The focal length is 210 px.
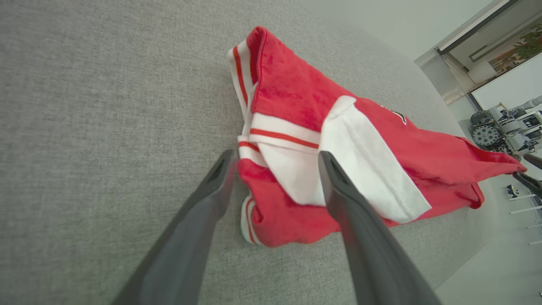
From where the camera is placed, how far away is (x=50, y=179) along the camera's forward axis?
0.087 meters

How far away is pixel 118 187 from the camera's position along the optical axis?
9.9 cm

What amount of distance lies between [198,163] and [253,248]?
6.1 centimetres

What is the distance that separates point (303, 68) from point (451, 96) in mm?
3570

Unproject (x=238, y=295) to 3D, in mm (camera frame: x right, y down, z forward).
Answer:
(-18, 82, 112)

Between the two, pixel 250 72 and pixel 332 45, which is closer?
pixel 250 72

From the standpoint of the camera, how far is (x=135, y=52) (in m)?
0.129

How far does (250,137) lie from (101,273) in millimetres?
94

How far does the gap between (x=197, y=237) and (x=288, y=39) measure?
0.220 metres

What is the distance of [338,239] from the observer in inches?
6.16

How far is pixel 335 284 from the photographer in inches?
5.73

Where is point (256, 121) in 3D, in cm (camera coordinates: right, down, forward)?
(-0.8, -1.4, 12.2)

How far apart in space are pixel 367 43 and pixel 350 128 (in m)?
0.322

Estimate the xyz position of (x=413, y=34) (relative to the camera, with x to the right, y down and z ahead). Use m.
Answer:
(0.594, -0.469, 0.841)

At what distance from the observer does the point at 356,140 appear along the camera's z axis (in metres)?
0.139

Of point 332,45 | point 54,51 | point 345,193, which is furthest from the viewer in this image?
point 332,45

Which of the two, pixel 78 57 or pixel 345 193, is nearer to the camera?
pixel 345 193

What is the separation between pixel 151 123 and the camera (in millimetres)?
117

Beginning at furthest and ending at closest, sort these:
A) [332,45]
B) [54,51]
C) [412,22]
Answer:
1. [412,22]
2. [332,45]
3. [54,51]

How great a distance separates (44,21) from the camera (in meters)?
0.108

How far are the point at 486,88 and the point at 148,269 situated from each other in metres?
4.763

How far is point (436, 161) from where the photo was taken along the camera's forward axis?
0.804ft
